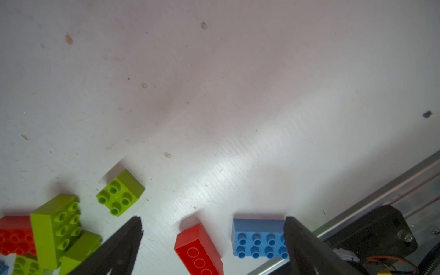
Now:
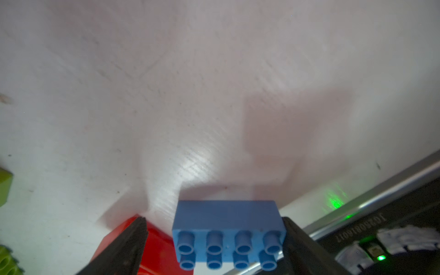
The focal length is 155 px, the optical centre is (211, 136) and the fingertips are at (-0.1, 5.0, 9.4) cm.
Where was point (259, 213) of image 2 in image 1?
[277, 225]
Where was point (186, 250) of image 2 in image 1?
[243, 243]
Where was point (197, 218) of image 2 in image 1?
[247, 227]
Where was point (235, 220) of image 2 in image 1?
[265, 228]
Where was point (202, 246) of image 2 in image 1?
[250, 241]
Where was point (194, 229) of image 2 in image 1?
[246, 232]
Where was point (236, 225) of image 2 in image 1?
[266, 230]
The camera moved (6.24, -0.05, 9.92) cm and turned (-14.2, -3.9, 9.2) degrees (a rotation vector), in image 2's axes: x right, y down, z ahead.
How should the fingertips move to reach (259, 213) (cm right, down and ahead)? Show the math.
Match in image 1: (277, 225)
Lens distortion: small, but non-square pixels can throw off triangulation
Depth ≈ 9.3 cm
Right of the camera ≈ 2.9 cm
Down from the camera ≈ 4.3 cm
Offset = (right, down, depth) - fingertips = (2.9, 4.3, 9.3) - (-0.1, 5.0, 9.4) = (3.0, -0.7, -0.1) cm
Between the fingers? maybe
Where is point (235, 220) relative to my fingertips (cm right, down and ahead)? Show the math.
Match in image 1: (265, 228)
Lens distortion: small, but non-square pixels can throw off triangulation
Depth ≈ 8.8 cm
Right of the camera ≈ 1.4 cm
Down from the camera ≈ 4.5 cm
Offset = (right, down, depth) - fingertips = (1.4, 4.5, 8.8) - (-0.1, 5.0, 9.4) = (1.5, -0.5, -0.6) cm
Between the fingers? yes
